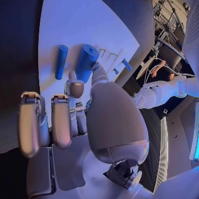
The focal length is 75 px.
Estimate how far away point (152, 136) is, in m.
1.266
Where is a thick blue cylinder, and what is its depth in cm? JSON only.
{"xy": [86, 63], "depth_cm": 13.0}
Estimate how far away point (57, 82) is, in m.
0.152
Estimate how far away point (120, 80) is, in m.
0.522
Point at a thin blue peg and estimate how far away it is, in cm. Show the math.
Location: (61, 60)
Opposite edges: (58, 79), (64, 45)
Span in pixels = √((64 - 58)² + (79 - 45)²) = 35 px
Real span ≈ 5.0 cm
Depth = focal length · real span / span in pixels = 75 · 5.0 / 35 = 10.7 cm
